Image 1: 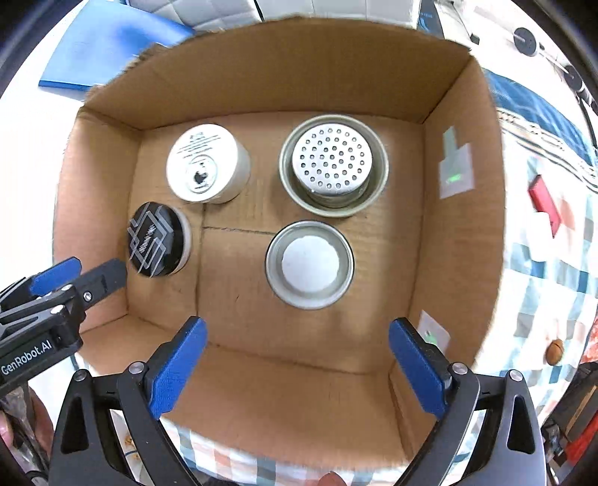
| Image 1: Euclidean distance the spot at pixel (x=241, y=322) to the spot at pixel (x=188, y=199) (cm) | 11.9 |
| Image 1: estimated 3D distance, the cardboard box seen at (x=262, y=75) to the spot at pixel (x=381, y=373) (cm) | 26.0 |
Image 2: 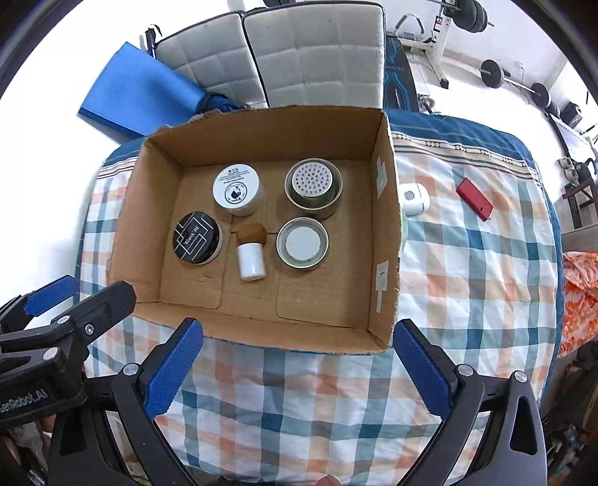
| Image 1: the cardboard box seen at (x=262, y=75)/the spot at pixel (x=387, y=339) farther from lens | spot at pixel (x=387, y=339) |
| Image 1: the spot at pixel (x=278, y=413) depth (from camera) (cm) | 14.1 |
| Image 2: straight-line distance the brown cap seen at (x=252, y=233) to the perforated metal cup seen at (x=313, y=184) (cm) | 10.3 |
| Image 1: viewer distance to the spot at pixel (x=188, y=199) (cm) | 16.5 |
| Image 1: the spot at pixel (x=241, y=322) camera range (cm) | 20.5 |
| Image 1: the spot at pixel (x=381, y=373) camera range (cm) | 18.4 |
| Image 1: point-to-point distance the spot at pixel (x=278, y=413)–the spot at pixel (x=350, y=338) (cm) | 8.8 |
